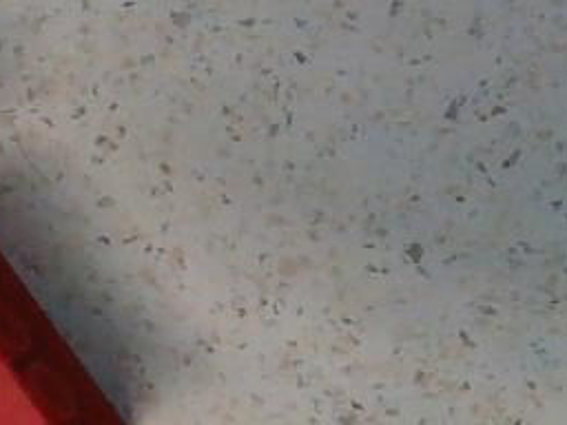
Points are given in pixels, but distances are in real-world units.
[request] Kindly provide the distance between pixel (153,246) and pixel (133,162).
[reply] 0.7 inches
[request] If you stretched a string from pixel (519,282) straight to pixel (246,21), how long would it be?
[reply] 3.2 inches
[request] How far into the scene is pixel (153,246), counting from the camera?
[reply] 7.4 inches
[request] I'd like the distance from the camera to pixel (519,282).
[reply] 7.1 inches
